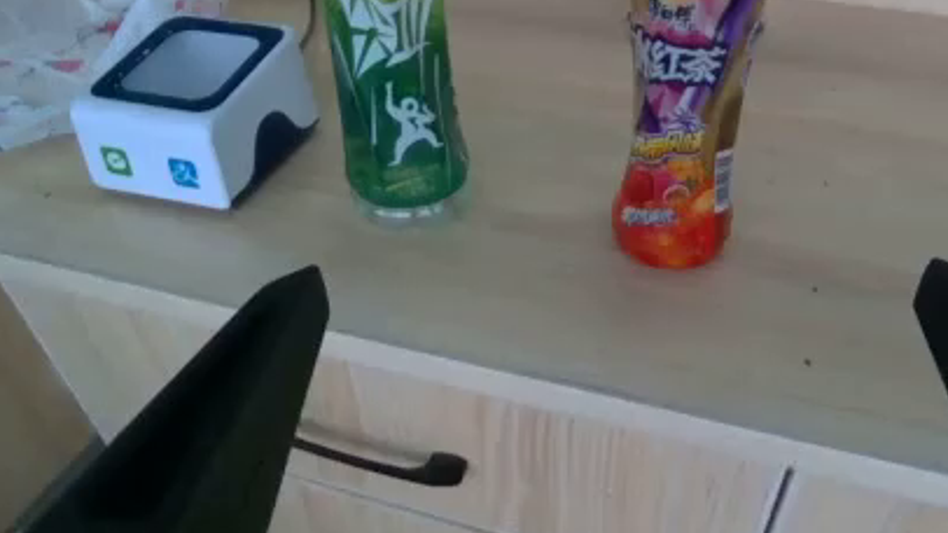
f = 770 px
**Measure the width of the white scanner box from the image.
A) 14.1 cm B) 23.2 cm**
A

